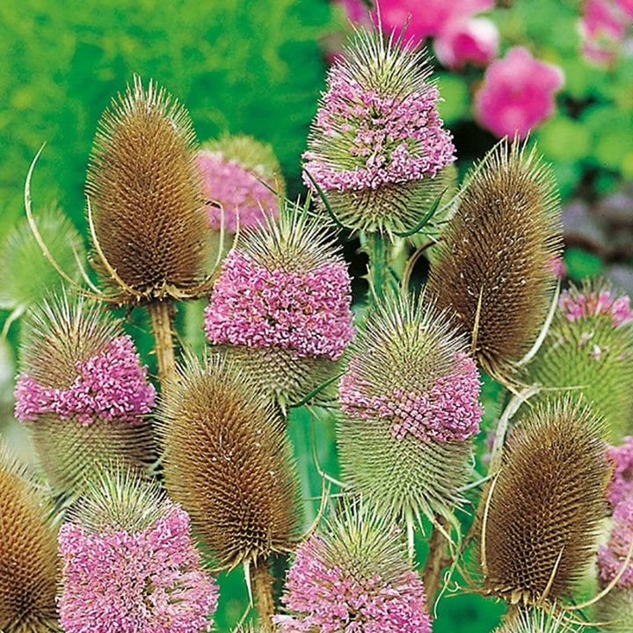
Operator: Between the teasel flower head at (500, 257) and the pink flower cluster at (349, 598), what's the distance in millimetres? Answer in JSON.
Robot: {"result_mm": 125}
Operator: how wide would u say the teasel flower head at (500, 257) is
Report lengths in millimetres. Answer in JSON.
Robot: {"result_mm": 36}
Operator: Tell me the width of the pink blossom in background at (517, 93) in the real world. Report lengths in millimetres. Answer in JSON.
Robot: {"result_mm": 56}
Operator: Give an estimate of the overall length of the pink flower cluster at (349, 598). Report lengths in millimetres. Answer in JSON.
Robot: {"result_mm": 42}
Operator: Please tell me whether the pink blossom in background at (517, 93) or the teasel flower head at (500, 257) is farther from the camera. Answer in JSON.
Robot: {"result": "pink blossom in background"}
